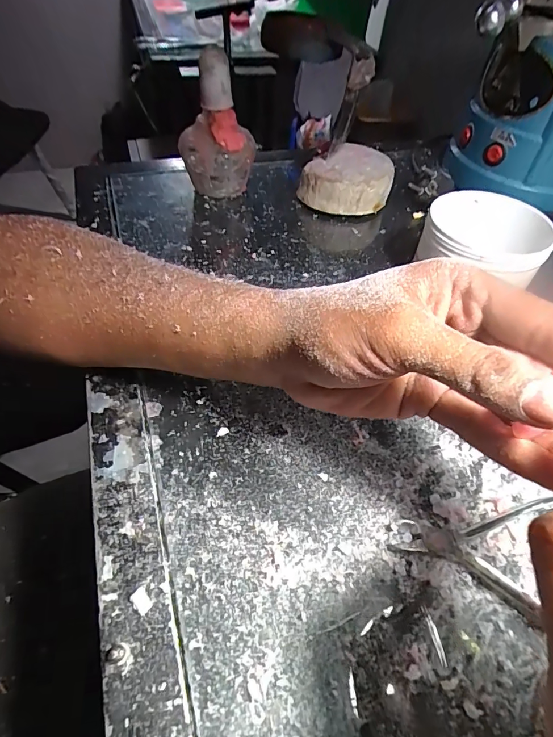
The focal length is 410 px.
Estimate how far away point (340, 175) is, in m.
0.396
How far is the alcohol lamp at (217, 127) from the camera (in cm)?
38.9
